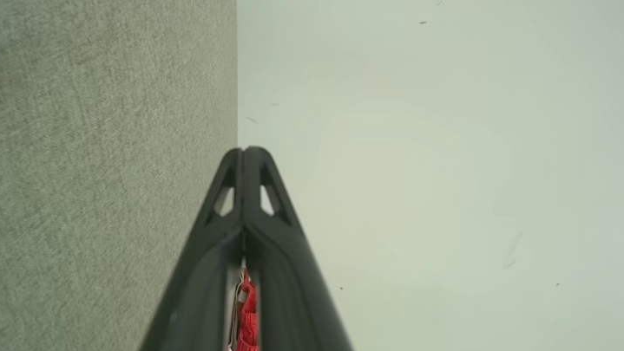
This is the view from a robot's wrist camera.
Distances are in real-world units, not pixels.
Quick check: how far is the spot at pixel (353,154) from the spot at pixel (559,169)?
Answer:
22.8 cm
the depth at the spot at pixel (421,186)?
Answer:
50.4 cm
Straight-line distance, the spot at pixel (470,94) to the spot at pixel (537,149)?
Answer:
10.6 cm
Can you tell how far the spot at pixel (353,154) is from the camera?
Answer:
48.5 cm
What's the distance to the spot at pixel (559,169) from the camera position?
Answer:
51.6 cm
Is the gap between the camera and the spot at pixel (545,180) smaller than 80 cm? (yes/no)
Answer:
yes
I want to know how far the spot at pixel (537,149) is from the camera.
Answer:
50.1 cm
